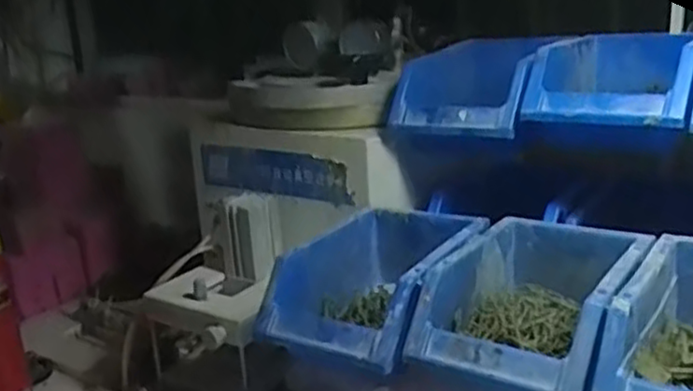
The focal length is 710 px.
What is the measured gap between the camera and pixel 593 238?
0.564m

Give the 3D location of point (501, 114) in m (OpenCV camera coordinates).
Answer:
(0.129, -0.067, 0.593)

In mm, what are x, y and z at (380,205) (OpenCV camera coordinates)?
(33, 9, 679)

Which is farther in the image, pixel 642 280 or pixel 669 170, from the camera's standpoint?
pixel 669 170

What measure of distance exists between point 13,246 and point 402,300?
680mm

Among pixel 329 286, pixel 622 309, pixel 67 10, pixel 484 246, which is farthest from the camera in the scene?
pixel 67 10

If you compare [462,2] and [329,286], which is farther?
[462,2]

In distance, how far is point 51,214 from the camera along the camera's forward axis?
100.0 cm

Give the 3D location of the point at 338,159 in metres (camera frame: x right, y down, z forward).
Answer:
(-0.008, -0.035, 0.685)

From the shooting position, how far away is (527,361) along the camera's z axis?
1.470 feet

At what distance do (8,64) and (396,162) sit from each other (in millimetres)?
1059

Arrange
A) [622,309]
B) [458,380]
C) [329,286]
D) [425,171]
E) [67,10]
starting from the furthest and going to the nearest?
[67,10], [425,171], [329,286], [458,380], [622,309]

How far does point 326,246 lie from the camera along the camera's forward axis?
608 mm

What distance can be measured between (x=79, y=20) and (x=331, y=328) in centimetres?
132.9

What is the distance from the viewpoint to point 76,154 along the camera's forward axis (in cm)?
99.1

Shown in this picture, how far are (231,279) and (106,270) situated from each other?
0.448 metres

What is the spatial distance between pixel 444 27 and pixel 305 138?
534 mm

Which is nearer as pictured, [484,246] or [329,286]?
[484,246]

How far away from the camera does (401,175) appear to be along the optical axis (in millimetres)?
676

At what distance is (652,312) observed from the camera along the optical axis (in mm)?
477

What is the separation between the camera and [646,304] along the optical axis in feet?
1.548

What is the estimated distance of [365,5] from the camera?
45.64 inches

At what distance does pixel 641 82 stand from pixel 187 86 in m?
0.823
